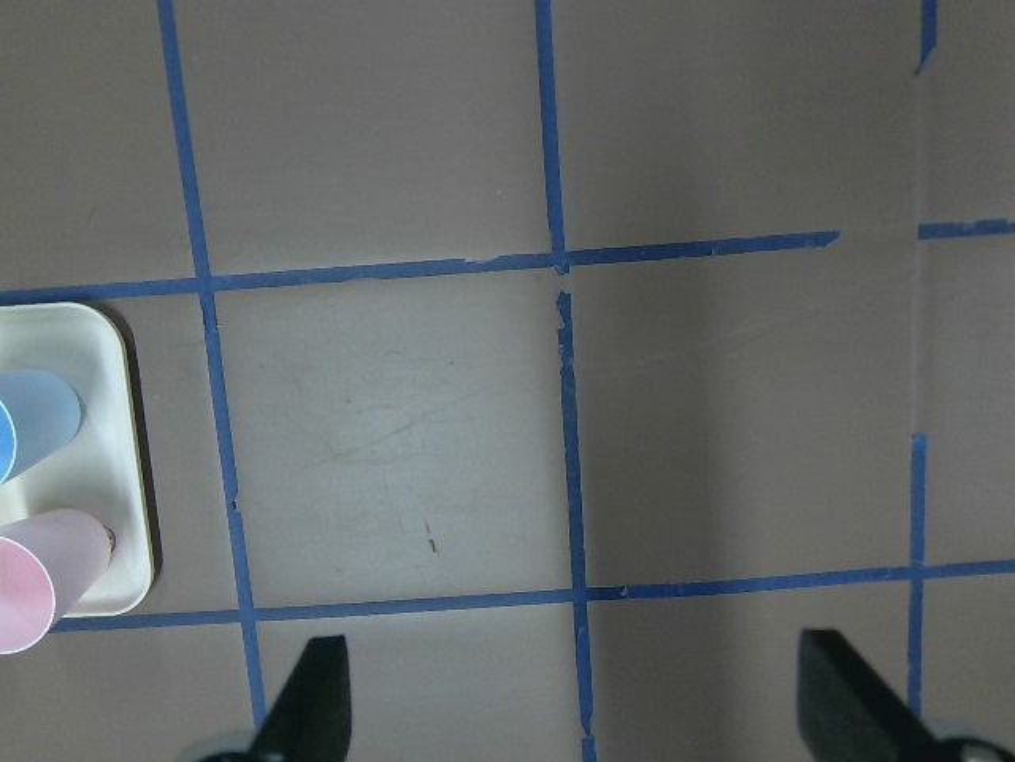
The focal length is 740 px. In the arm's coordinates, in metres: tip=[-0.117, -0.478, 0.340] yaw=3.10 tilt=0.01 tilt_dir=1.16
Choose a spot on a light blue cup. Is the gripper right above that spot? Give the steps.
Light blue cup: at (40, 405)
Where the gripper would land: (534, 407)
Gap right in the picture ~ -0.311 m
Gap up in the picture ~ 0.013 m
Picture right, in the arm's axes = (cos(yaw), sin(yaw)) = (cos(3.10), sin(3.10)) = (-0.999, 0.042)
Picture up, in the arm's axes = (-sin(yaw), cos(yaw)) = (-0.042, -0.999)
Move = gap right * picture right + gap up * picture up = -0.311 * (-0.999, 0.042) + 0.013 * (-0.042, -0.999) = (0.310, -0.026) m
Target = tip + move = (-0.117, -0.478) + (0.310, -0.026) = (0.193, -0.504) m
Length of the move = sqrt(0.310**2 + (-0.026)**2) = 0.311 m
Lined up (within 0.02 m)? 0.311 >= 0.02, so no
